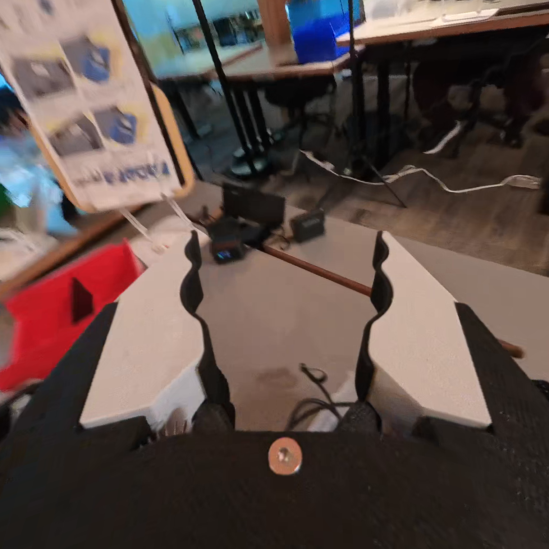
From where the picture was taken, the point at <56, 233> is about 94.1 cm away.
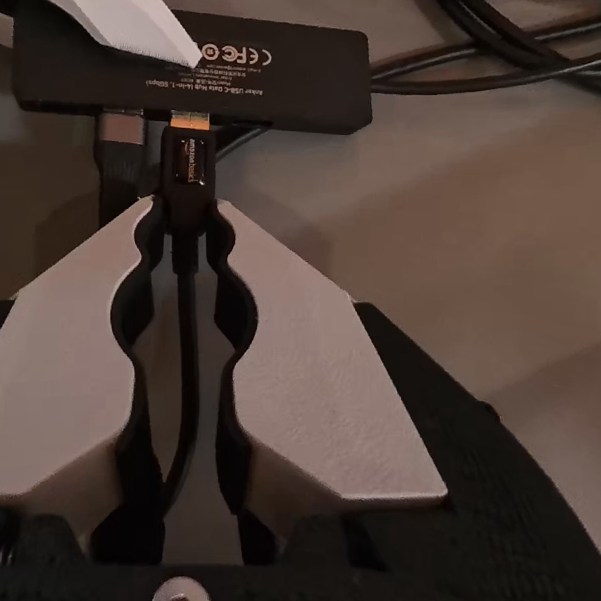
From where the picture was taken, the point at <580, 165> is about 18.9 cm away.
